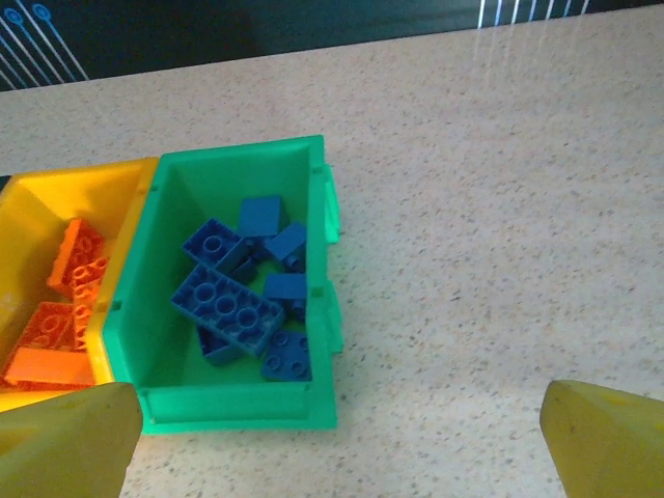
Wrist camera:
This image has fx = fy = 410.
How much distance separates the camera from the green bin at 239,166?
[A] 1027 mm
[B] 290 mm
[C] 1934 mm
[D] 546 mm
[B] 290 mm

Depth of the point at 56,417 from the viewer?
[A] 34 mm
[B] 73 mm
[B] 73 mm

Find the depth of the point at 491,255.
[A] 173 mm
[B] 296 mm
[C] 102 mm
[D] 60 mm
[B] 296 mm

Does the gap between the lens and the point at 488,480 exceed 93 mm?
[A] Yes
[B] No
[A] Yes

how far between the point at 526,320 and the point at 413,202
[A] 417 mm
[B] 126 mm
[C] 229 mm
[B] 126 mm

